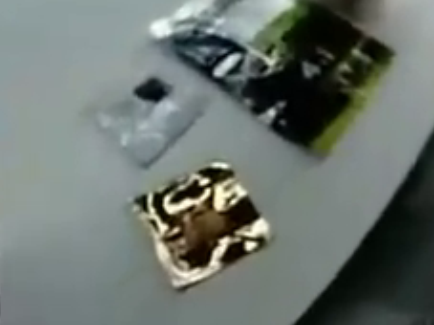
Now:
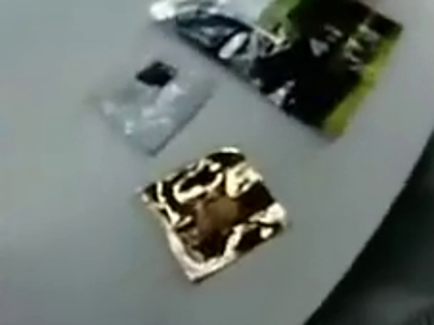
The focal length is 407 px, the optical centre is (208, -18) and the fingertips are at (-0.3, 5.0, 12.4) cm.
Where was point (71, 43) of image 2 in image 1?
[71, 56]
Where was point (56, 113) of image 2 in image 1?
[54, 123]
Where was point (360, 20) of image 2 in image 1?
[353, 43]
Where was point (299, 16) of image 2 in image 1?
[293, 38]
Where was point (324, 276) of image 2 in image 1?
[305, 288]
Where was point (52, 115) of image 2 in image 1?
[51, 124]
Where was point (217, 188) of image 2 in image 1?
[205, 202]
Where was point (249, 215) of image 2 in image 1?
[235, 228]
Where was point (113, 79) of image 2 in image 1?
[110, 93]
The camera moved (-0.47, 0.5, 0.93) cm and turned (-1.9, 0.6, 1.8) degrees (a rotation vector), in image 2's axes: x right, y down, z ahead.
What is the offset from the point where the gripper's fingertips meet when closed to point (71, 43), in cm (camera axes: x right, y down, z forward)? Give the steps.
Same point in image 1: (71, 56)
Lens distortion: small
Corrected for the turn = (71, 56) rotated by (1.9, -0.6, -1.8) degrees = (69, 47)
Parallax in y = 47 − 43 = 4 px, too small to triangulate
Estimated depth ≈ 28.2 cm
Right of the camera ≈ -9.9 cm
Down from the camera ≈ 4.4 cm
From the fingertips = (right, down, depth) − fingertips = (-9.9, 4.4, 28.2) − (-0.3, 5.0, 12.4) = (-9.6, -0.6, 15.8) cm
Between the fingers? no
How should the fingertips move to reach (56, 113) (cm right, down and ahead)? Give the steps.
Same point in image 1: (54, 123)
Lens distortion: too large to triangulate
Estimated depth ≈ 23.6 cm
Right of the camera ≈ -9.7 cm
Down from the camera ≈ 8.4 cm
From the fingertips = (right, down, depth) − fingertips = (-9.7, 8.4, 23.6) − (-0.3, 5.0, 12.4) = (-9.4, 3.4, 11.2) cm
Between the fingers? no
